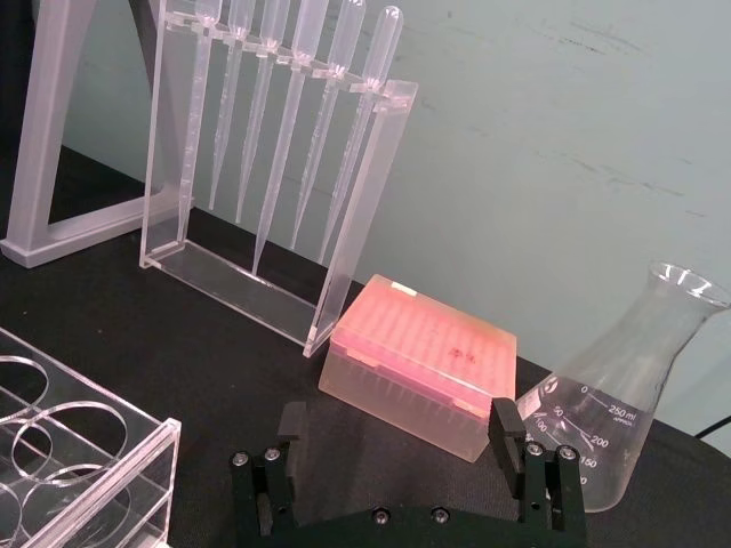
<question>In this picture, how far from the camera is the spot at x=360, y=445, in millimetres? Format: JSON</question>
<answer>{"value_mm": 273}</answer>
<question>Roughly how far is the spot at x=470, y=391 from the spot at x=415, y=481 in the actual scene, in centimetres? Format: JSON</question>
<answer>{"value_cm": 6.2}</answer>
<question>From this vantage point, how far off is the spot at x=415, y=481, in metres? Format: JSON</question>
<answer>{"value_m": 0.265}</answer>
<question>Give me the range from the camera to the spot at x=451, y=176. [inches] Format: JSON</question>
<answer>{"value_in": 25.8}</answer>
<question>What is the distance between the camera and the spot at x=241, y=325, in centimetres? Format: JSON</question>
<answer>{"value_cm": 33.3}</answer>
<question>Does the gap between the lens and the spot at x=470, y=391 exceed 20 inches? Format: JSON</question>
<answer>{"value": false}</answer>
